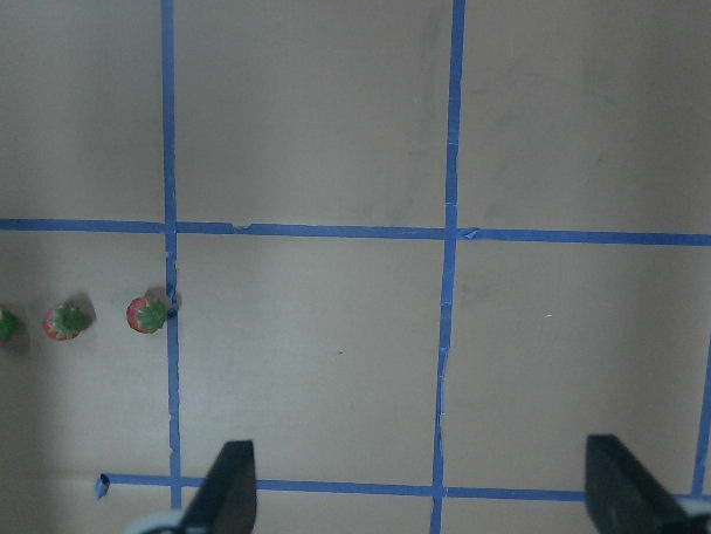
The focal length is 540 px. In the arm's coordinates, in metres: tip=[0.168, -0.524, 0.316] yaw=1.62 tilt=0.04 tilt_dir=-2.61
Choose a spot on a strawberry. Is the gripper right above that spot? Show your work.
Strawberry: pixel (146, 312)
Spot straight below the gripper: (401, 297)
Error right in the picture: about -0.213 m
Error up in the picture: about -0.005 m
Picture right, in the arm's axes = (cos(yaw), sin(yaw)) = (cos(1.62), sin(1.62)) = (-0.049, 0.999)
Picture up, in the arm's axes = (-sin(yaw), cos(yaw)) = (-0.999, -0.049)
Move = error right * picture right + error up * picture up = -0.213 * (-0.049, 0.999) + (-0.005) * (-0.999, -0.049) = (0.015, -0.213) m
New position = tip + move = (0.168, -0.524) + (0.015, -0.213) = (0.183, -0.737) m
Length of the move = sqrt(0.015^2 + (-0.213)^2) = 0.214 m
Lined up (within 0.02 m)? 0.214 >= 0.02, so no
